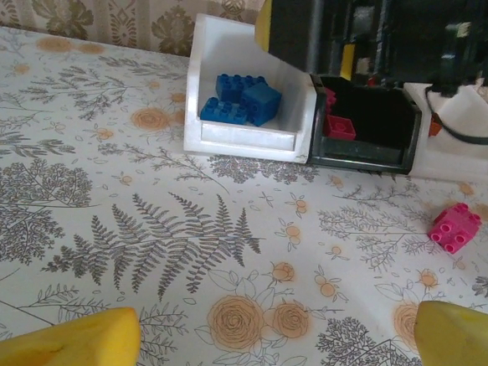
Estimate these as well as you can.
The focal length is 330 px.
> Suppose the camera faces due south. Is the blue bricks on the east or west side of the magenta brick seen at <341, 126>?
east
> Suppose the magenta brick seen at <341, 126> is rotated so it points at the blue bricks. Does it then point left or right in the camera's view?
left
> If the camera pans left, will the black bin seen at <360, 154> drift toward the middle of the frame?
no
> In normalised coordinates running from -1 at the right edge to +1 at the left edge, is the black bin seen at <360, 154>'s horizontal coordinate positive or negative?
negative
